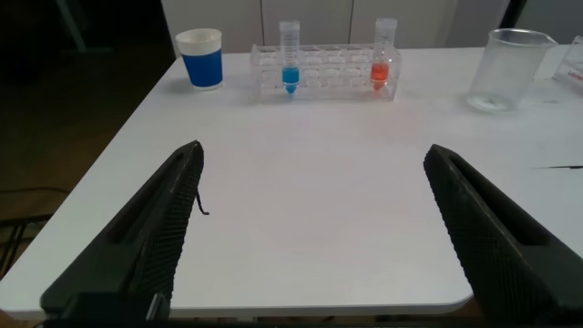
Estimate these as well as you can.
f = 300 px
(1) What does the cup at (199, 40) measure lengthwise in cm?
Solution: 10.6cm
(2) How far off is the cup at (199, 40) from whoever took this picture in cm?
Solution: 52.7cm
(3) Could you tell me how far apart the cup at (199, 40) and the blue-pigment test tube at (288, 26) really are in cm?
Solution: 18.1cm
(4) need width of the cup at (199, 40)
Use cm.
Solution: 6.3cm
